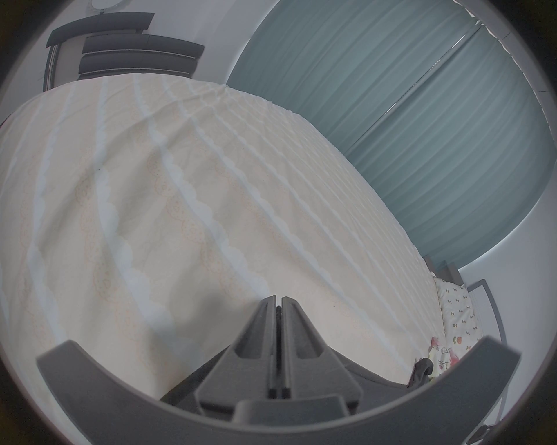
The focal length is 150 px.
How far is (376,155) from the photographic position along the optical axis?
1.064 metres

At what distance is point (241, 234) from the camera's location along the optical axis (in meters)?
0.148

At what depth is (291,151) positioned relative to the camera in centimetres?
36.8

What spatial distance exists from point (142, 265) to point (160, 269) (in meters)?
0.013

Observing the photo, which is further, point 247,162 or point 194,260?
point 247,162

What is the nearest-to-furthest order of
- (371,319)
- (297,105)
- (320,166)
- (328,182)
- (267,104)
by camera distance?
(371,319) → (328,182) → (320,166) → (267,104) → (297,105)

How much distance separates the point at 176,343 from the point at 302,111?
1657mm

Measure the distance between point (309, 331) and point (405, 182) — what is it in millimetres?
1478

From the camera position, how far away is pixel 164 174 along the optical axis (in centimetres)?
12.9

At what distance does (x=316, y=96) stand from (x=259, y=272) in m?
1.578

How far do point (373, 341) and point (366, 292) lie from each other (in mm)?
80

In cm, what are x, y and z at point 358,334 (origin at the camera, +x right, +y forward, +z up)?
(10.6, 15.5, -14.8)

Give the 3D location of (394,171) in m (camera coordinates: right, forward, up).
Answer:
(0.977, 1.032, 0.428)

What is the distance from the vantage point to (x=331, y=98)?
3.431 ft

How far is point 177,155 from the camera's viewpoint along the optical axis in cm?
15.2

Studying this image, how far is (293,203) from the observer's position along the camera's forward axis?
0.231m

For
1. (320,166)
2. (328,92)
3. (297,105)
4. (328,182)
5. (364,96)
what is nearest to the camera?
(328,182)

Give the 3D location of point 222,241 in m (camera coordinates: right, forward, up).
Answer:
(-0.050, 0.132, -0.018)

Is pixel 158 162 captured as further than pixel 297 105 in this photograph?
No

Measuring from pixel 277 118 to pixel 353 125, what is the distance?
3.066 ft

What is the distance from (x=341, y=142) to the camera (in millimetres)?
1178

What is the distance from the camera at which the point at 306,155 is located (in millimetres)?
416

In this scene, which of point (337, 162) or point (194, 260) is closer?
point (194, 260)
